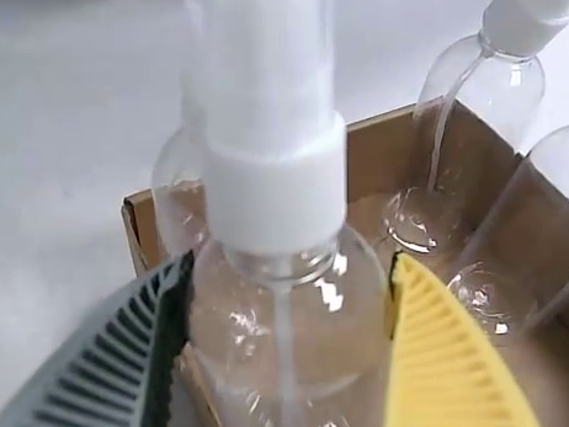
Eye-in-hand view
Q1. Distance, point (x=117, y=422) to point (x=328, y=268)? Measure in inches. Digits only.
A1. 1.8

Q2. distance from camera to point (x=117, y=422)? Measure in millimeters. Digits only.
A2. 80

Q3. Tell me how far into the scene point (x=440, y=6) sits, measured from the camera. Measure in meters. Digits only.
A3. 0.380

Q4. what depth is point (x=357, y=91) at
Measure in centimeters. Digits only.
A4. 31.7

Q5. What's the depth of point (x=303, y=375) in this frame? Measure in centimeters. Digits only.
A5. 10.7

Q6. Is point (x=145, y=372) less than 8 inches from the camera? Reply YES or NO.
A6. YES

